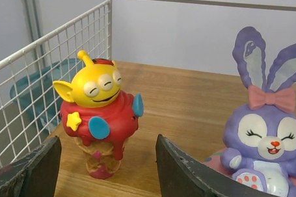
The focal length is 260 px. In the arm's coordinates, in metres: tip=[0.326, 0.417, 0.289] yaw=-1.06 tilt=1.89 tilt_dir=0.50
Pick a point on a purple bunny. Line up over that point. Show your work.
Purple bunny: at (270, 132)
Spot straight below the gripper: (108, 142)
Error right in the picture ≈ 0.078 m
Error up in the picture ≈ -0.021 m, ignoring height (the point only appears above the landing spot because of the viewpoint)
Picture right, in the arm's axes = (cos(yaw), sin(yaw)) = (cos(-1.06), sin(-1.06)) = (0.489, -0.872)
Picture up, in the arm's axes = (-sin(yaw), cos(yaw)) = (0.872, 0.489)
Move = error right × picture right + error up × picture up = 0.078 × (0.489, -0.872) + (-0.021) × (0.872, 0.489) = (0.020, -0.078) m
Target = tip + move = (0.326, 0.417) + (0.020, -0.078) = (0.346, 0.339) m
Length of the move = √(0.020² + (-0.078)²) = 0.081 m
Lined up already (within 0.02 m)? 0.081 ≥ 0.02, so no
